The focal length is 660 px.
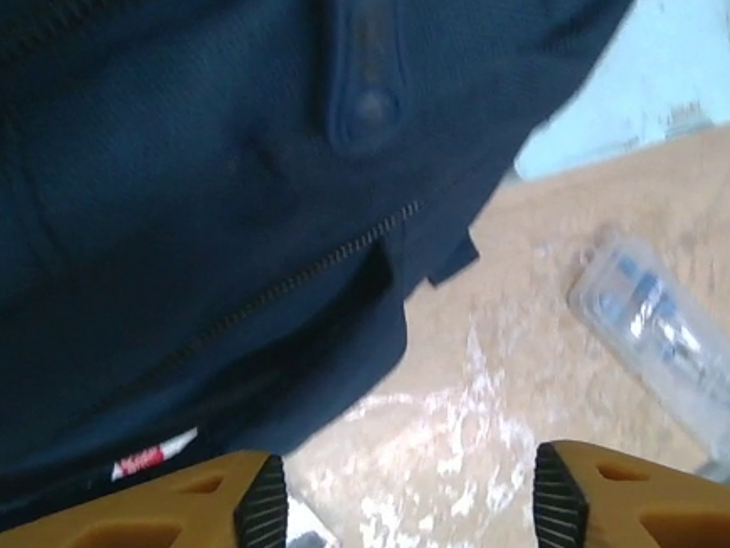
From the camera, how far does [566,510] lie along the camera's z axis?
81mm

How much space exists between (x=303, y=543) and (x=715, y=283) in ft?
0.758

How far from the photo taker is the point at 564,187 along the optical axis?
280 millimetres

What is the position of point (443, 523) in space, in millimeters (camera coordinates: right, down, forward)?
(31, 96, 257)

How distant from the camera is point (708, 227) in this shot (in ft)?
1.036

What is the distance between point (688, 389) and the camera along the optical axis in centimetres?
30.1

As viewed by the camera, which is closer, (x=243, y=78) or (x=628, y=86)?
(x=243, y=78)

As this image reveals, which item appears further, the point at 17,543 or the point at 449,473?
the point at 449,473

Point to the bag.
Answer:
(121, 173)

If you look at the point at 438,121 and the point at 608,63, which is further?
the point at 608,63

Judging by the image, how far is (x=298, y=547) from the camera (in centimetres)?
23.4

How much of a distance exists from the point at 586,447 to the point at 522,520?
203 millimetres

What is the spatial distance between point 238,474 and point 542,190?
0.221 metres

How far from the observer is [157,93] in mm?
83

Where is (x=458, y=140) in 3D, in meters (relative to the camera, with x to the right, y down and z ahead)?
(0.016, -0.024, 0.114)

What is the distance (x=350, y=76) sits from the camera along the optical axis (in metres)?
0.088

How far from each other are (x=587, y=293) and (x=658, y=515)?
215 mm

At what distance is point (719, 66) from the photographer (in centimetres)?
28.5
